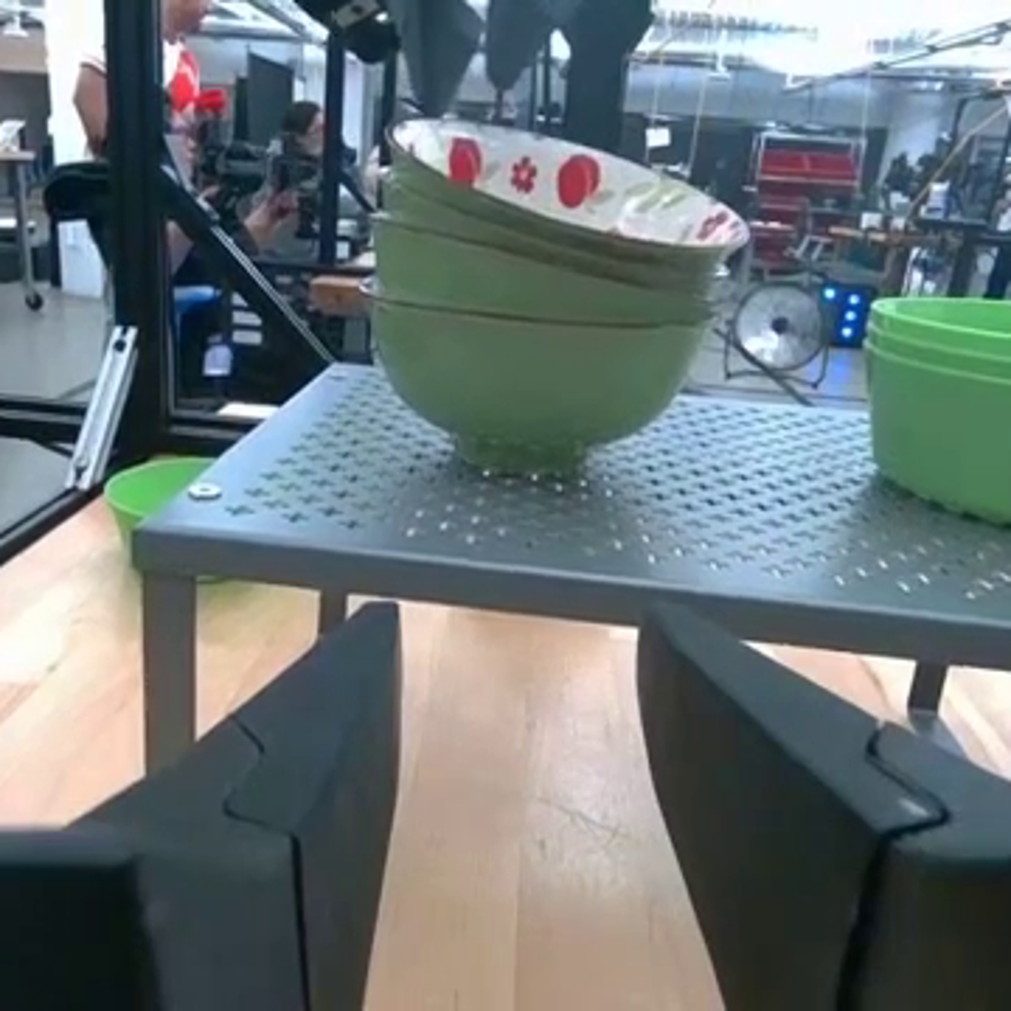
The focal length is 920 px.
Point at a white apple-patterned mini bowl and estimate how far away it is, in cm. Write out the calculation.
Position in the image: (565, 186)
Edge pixels: (391, 141), (745, 240)
Span in the image = sqrt((745 - 391)^2 + (240 - 141)^2) = 368 px
True span ≈ 12.0 cm
Depth = focal length * true span / span in the image = 920 * 12.0 / 368 = 30.0 cm
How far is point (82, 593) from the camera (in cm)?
56.7
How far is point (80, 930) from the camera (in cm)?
3.5
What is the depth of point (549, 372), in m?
0.283
